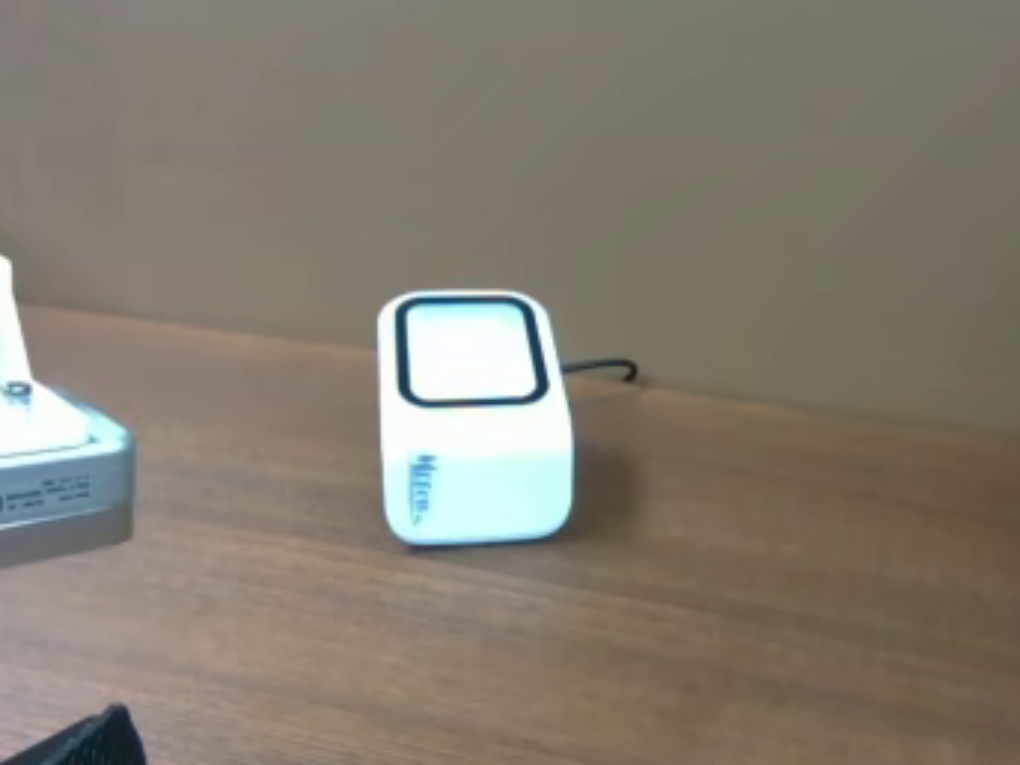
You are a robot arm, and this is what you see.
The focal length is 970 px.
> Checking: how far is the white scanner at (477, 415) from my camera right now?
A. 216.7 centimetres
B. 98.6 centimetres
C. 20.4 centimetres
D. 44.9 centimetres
D
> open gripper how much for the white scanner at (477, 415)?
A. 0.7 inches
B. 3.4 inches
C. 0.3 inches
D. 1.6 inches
B
